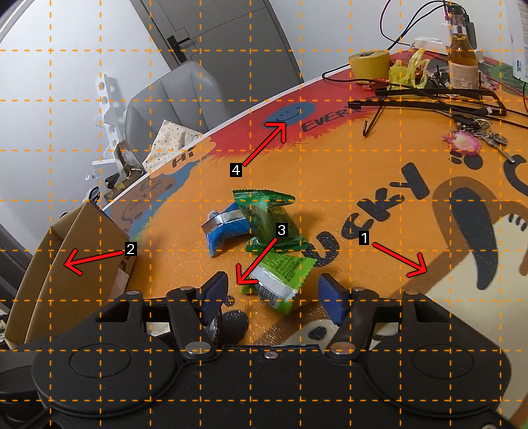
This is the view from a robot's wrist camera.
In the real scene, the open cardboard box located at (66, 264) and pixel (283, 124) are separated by 36.2 cm, point to point.
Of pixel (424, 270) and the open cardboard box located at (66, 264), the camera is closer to pixel (424, 270).
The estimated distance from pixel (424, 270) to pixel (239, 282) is 15.0 cm.
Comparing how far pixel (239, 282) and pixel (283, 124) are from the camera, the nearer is pixel (239, 282).
